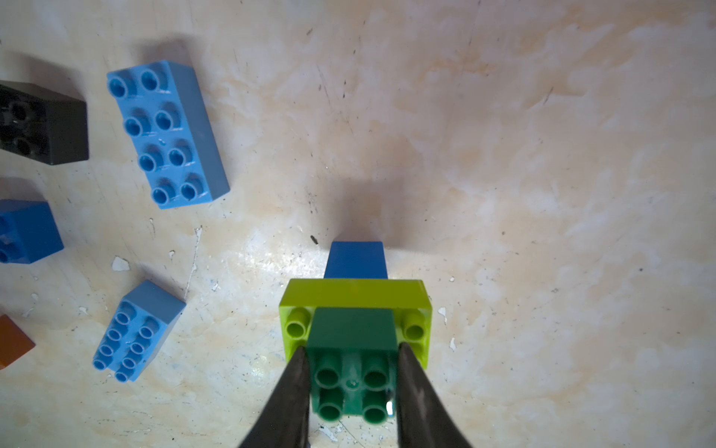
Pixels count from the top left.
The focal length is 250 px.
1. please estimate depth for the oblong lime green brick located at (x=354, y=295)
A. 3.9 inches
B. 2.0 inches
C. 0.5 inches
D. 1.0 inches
A. 3.9 inches
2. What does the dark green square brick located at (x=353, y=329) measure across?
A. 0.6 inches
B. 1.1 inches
B. 1.1 inches
